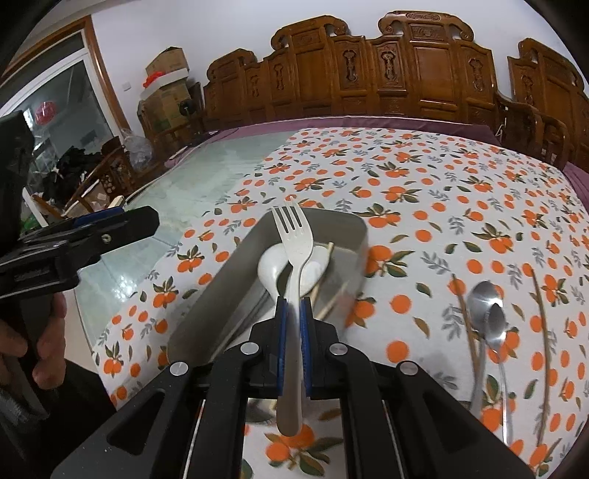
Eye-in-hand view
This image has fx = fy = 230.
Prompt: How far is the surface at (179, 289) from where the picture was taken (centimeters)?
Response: 28.6 centimeters

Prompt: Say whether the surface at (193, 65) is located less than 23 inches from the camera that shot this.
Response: no

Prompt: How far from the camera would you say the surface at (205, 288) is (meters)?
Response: 0.199 meters

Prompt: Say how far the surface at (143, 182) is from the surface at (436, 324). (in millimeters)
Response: 1832 millimeters

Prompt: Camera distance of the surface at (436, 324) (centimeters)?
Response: 17.1 centimeters

